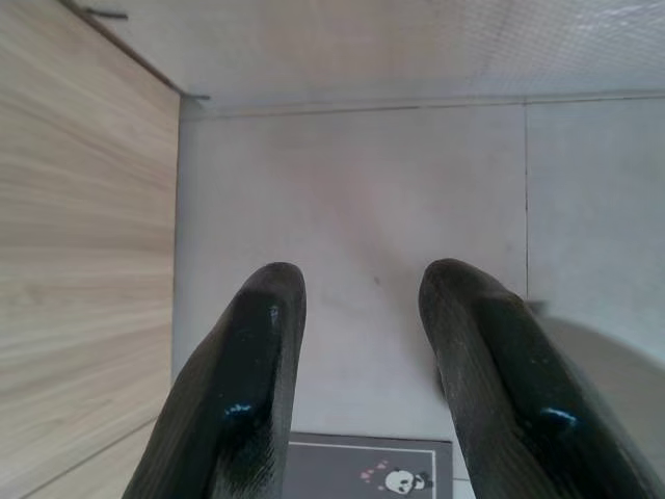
Is the point at (x=51, y=215) more than 36 centimetres from where the picture was taken? Yes.
Looking at this photo, what's the depth of the point at (x=639, y=38)? Roughly is fine. Say it as you would aloud. Fifty centimetres.
What's the camera depth reading for the point at (x=25, y=358)? Roughly is fine. Say it as you would aloud. Forty-four centimetres.
Is it the point at (x=371, y=34) or the point at (x=131, y=81) that's closer to the camera? The point at (x=371, y=34).
So how far away from us is the point at (x=395, y=52) in this picture? Roughly is fine. Say it as you would aloud. Fifty-four centimetres.
